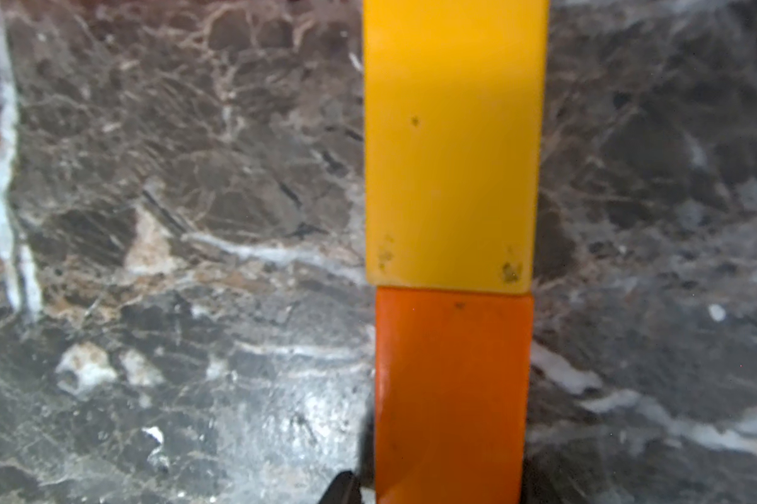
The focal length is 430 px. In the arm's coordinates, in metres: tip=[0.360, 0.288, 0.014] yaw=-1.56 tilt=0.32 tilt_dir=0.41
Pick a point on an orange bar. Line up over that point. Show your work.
Orange bar: pixel (452, 414)
Going straight down, the gripper lands at: (438, 487)
Error right in the picture ≈ 0.004 m
Error up in the picture ≈ 0.024 m
Picture right, in the arm's axes = (cos(yaw), sin(yaw)) = (cos(-1.56), sin(-1.56)) = (0.011, -1.000)
Picture up, in the arm's axes = (-sin(yaw), cos(yaw)) = (1.000, 0.011)
Move = error right × picture right + error up × picture up = 0.004 × (0.011, -1.000) + 0.024 × (1.000, 0.011) = (0.024, -0.004) m
Target = tip + move = (0.360, 0.288) + (0.024, -0.004) = (0.384, 0.284) m
Distance to move = √(0.024² + (-0.004)²) = 0.024 m
Lined up already (within 0.02 m)? 0.024 ≥ 0.02, so no
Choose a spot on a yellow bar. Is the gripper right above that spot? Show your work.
Yellow bar: pixel (456, 85)
Going straight down, the gripper lands at: (438, 487)
Error right in the picture ≈ 0.004 m
Error up in the picture ≈ 0.078 m
Picture right, in the arm's axes = (cos(yaw), sin(yaw)) = (cos(-1.56), sin(-1.56)) = (0.011, -1.000)
Picture up, in the arm's axes = (-sin(yaw), cos(yaw)) = (1.000, 0.011)
Move = error right × picture right + error up × picture up = 0.004 × (0.011, -1.000) + 0.078 × (1.000, 0.011) = (0.078, -0.003) m
Target = tip + move = (0.360, 0.288) + (0.078, -0.003) = (0.438, 0.285) m
Distance to move = √(0.078² + (-0.003)²) = 0.078 m
Lined up (within 0.02 m)? 0.078 ≥ 0.02, so no
